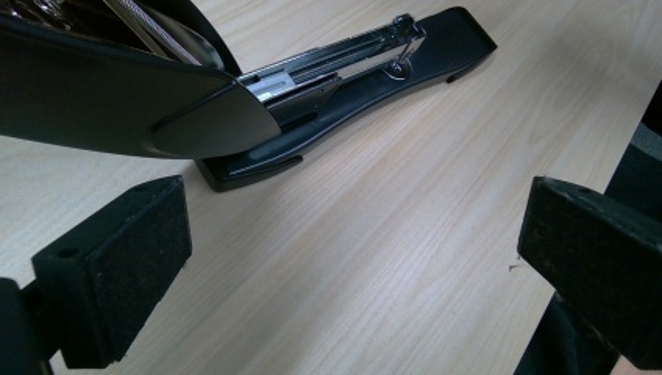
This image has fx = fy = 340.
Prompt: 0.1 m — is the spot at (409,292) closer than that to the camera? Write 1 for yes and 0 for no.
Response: 0

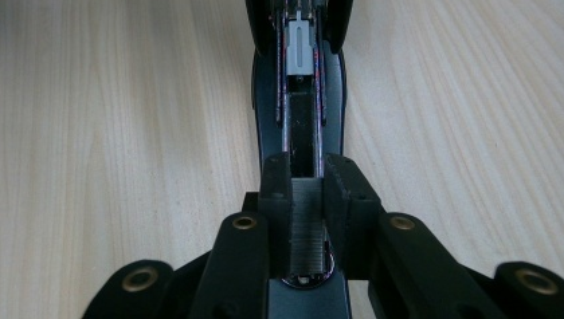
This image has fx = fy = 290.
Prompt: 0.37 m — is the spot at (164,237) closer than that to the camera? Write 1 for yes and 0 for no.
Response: 1

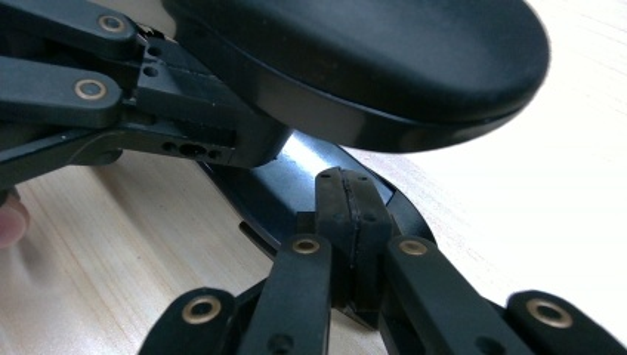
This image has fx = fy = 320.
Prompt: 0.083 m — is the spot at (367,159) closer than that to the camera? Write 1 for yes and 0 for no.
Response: 0

